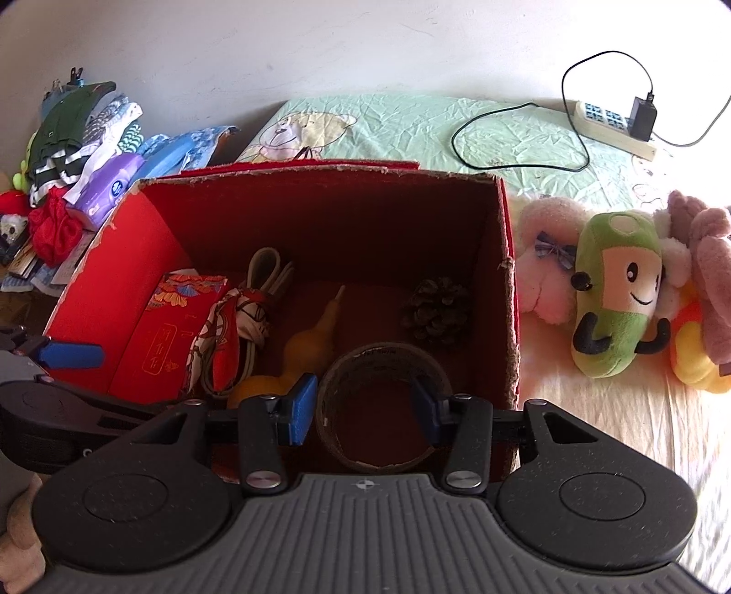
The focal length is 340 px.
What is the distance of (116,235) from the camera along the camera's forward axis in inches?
8.86

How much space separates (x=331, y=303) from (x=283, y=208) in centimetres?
8.3

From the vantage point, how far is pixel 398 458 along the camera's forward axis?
21.9 cm

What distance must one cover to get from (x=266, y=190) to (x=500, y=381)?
202 millimetres

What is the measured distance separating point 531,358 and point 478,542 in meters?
0.245

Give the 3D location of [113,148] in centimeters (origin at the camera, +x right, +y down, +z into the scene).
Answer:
(-47.1, -27.4, 45.8)

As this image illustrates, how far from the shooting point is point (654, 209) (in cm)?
34.0

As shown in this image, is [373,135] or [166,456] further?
[373,135]

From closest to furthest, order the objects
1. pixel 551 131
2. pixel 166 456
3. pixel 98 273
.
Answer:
pixel 166 456
pixel 98 273
pixel 551 131

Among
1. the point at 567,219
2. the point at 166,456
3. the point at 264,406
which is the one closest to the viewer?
the point at 166,456

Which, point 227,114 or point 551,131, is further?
point 227,114

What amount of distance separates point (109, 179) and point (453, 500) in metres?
0.641

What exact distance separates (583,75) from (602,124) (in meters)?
0.105

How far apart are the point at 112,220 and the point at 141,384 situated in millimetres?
137

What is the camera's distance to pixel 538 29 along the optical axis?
37.4 cm

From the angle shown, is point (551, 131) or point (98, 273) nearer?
point (98, 273)

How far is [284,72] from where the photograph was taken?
0.538 m

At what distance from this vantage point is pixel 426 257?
0.877 ft

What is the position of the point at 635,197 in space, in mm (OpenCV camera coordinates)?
(378, -139, 354)

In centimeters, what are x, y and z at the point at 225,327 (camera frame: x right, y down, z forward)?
(-10.1, 2.2, 22.9)

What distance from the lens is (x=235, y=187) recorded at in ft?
0.778

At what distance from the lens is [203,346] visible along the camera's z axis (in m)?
0.226

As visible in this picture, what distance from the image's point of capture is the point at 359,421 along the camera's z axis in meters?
0.237
